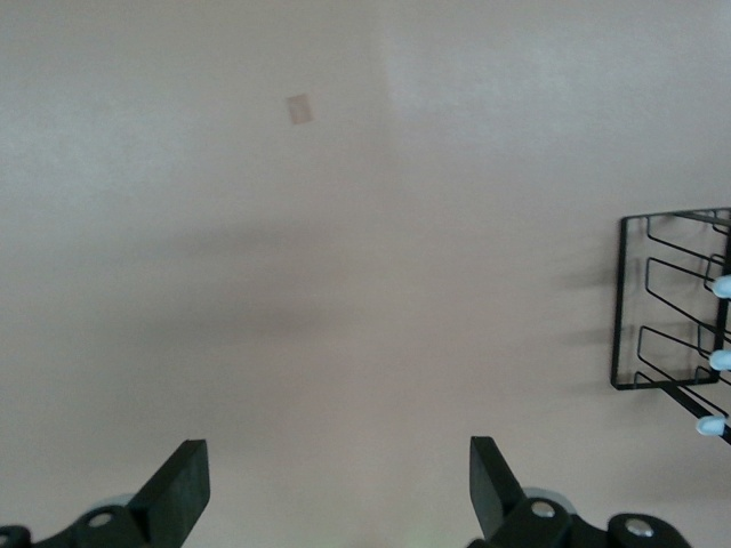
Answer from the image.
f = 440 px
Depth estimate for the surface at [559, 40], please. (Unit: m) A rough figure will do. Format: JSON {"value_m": 0.47}
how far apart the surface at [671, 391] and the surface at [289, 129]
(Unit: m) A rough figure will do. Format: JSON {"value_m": 0.56}
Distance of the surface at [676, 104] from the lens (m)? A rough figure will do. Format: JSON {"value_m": 0.48}
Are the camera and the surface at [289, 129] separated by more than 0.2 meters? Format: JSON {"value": true}
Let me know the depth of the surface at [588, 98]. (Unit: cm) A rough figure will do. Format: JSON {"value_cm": 48}
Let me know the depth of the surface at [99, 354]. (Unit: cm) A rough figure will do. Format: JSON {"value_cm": 59}
